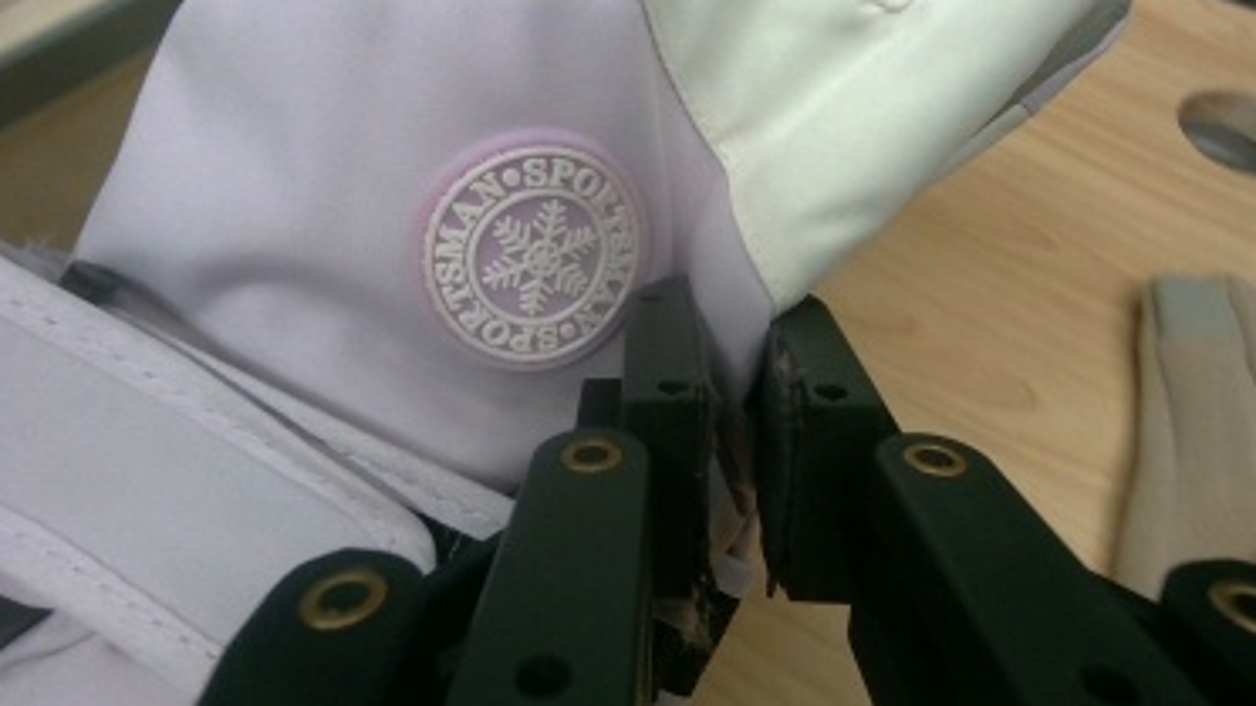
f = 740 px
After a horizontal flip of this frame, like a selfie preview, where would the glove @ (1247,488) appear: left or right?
left
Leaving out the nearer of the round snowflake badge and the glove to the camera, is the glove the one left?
yes
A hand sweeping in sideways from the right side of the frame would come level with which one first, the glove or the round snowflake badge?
the glove
